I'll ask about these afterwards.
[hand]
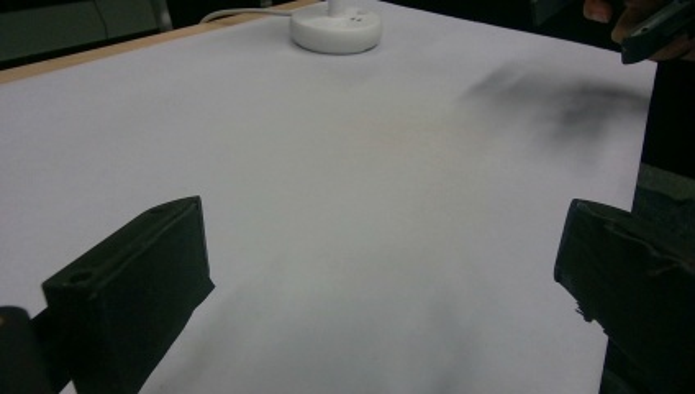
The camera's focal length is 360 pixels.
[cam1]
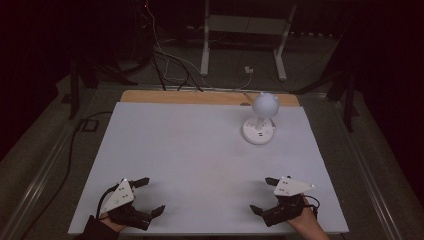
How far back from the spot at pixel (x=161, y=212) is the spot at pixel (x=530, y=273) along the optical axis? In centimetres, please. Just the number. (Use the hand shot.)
11.2
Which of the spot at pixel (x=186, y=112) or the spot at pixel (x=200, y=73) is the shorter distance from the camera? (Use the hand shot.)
spot at pixel (x=186, y=112)
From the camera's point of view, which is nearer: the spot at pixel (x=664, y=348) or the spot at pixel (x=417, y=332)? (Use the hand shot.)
spot at pixel (x=664, y=348)
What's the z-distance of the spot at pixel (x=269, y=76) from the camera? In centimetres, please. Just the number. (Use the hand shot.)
37.3
